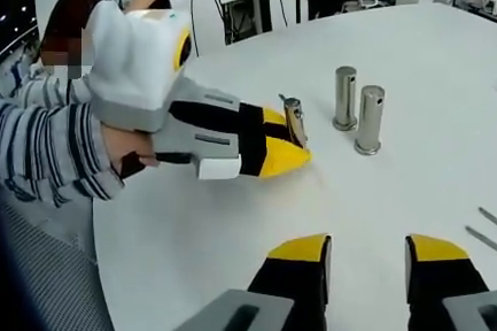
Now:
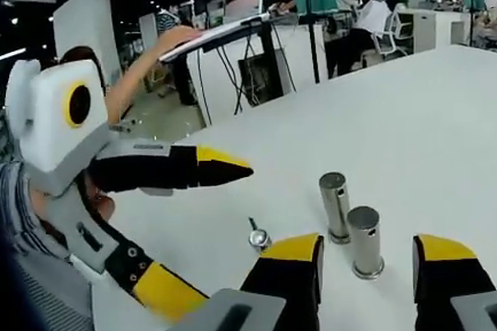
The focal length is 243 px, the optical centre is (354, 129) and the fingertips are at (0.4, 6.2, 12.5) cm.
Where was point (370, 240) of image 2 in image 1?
[374, 116]
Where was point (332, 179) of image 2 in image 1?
[345, 71]
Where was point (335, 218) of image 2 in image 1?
[343, 106]
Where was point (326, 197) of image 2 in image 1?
[339, 85]
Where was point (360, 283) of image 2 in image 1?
[361, 157]
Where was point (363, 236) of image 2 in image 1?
[370, 105]
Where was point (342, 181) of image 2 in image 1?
[353, 72]
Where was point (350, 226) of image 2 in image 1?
[356, 111]
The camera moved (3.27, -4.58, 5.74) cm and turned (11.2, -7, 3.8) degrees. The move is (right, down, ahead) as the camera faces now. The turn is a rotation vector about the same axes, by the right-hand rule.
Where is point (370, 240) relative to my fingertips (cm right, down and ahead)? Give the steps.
Match in image 1: (374, 116)
Lens distortion: too large to triangulate
Depth by eye ≈ 13.8 cm
Right of the camera ≈ 1.0 cm
Down from the camera ≈ 6.8 cm
From the fingertips = (right, down, depth) − fingertips = (1.0, 6.8, 13.8) − (0.4, 6.2, 12.5) = (0.6, 0.6, 1.3) cm
Would closing now pinch that exact spot? maybe
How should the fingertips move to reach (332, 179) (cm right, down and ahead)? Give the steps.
Match in image 1: (345, 71)
Lens distortion: small
Without the rotation = (345, 71) rotated by (-11.2, 7, -3.8) degrees = (372, 119)
Disparity in y = 119 − 179 = -60 px
Pixels from centre = 119 − 129 = -10 px
Depth = (focal length × move down − pixels from centre × move ahead) ÷ disparity = (243 × (-4.58) − (-10) × 5.74) ÷ (-60) = (-1112.94 − (-57.4)) ÷ (-60) = -1055.54 ÷ (-60) = 17.6 cm
Right of the camera = (x − centre x) × depth ÷ focal length = (332 − 354) × 17.6 ÷ 243 = -1.6 cm
Down from the camera = (y − centre y) × depth ÷ focal length = (179 − 129) × 17.6 ÷ 243 = 3.6 cm
From the fingertips = (right, down, depth) − fingertips = (-1.6, 3.6, 17.6) − (0.4, 6.2, 12.5) = (-2.0, -2.6, 5.1) cm
Would closing now pinch that exact spot? no
